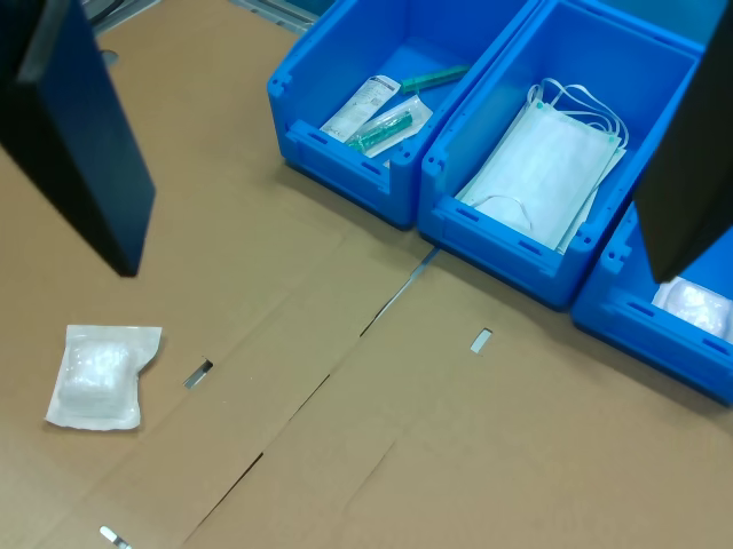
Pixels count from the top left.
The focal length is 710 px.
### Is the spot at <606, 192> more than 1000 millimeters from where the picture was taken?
No.

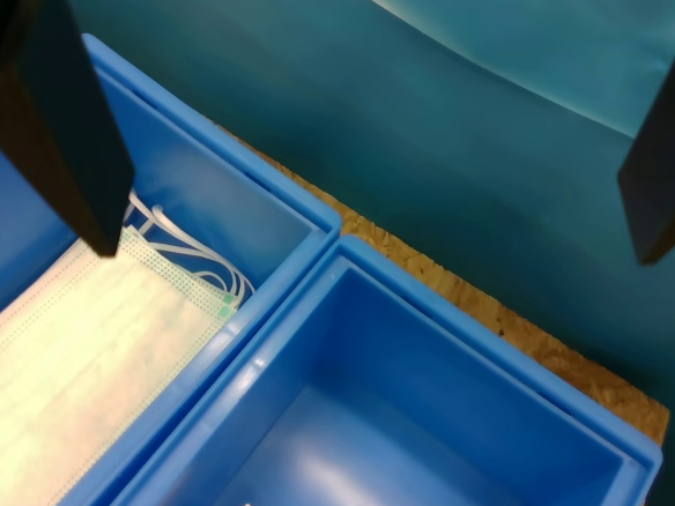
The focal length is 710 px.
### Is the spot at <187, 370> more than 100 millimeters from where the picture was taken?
Yes.

